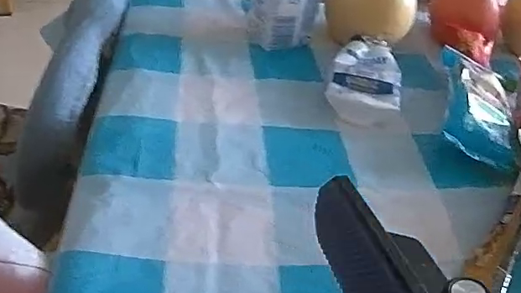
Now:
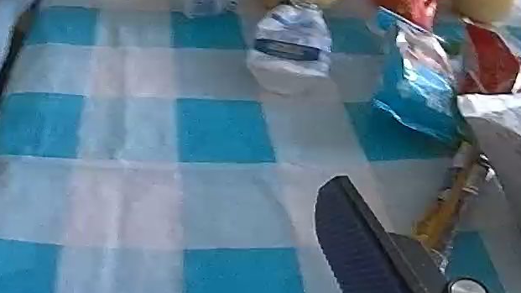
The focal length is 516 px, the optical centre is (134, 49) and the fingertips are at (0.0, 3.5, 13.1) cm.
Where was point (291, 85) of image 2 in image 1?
[367, 116]
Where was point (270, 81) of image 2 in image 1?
[348, 112]
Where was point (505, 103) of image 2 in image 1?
out of view
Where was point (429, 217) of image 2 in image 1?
[493, 239]
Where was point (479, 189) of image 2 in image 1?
out of view
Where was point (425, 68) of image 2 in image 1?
[486, 103]
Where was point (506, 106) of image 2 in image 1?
out of view
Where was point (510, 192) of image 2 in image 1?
out of view
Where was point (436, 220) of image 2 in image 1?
[500, 242]
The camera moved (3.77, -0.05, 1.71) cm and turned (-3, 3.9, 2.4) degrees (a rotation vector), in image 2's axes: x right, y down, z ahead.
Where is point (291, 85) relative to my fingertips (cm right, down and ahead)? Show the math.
In image 1: (367, 116)
Lens distortion: too large to triangulate
Depth ≈ 32.3 cm
Right of the camera ≈ 10.2 cm
Down from the camera ≈ 2.3 cm
From the fingertips = (right, down, depth) - fingertips = (10.2, 2.3, 32.3) - (0.0, 3.5, 13.1) = (10.2, -1.2, 19.2) cm
Would closing now pinch that exact spot? no
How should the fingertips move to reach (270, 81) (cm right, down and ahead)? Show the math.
In image 1: (348, 112)
Lens distortion: too large to triangulate
Depth ≈ 32.8 cm
Right of the camera ≈ 8.9 cm
Down from the camera ≈ 2.1 cm
From the fingertips = (right, down, depth) - fingertips = (8.9, 2.1, 32.8) - (0.0, 3.5, 13.1) = (8.9, -1.4, 19.7) cm
Would closing now pinch that exact spot? no
